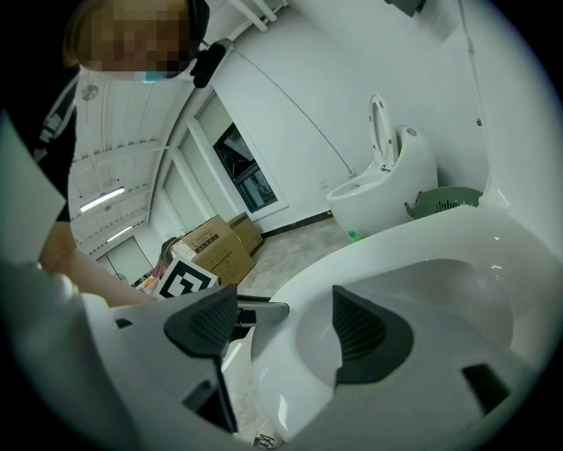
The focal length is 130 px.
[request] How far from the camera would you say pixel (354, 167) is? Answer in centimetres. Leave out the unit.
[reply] 123.1
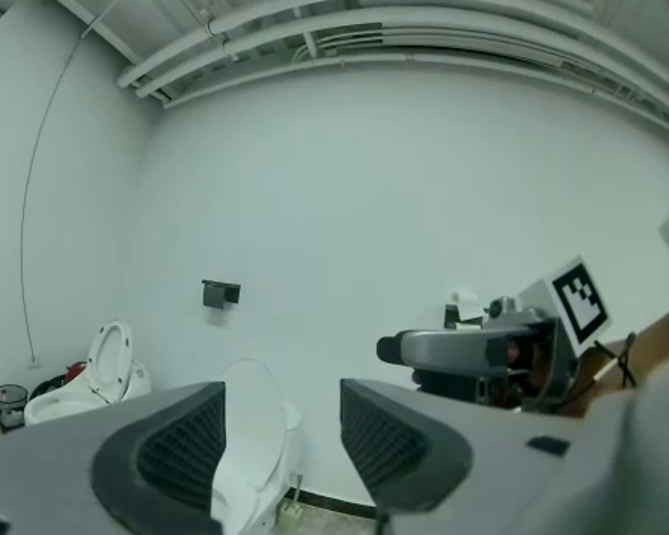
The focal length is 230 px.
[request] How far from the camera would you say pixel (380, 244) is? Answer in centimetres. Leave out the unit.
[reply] 103.3
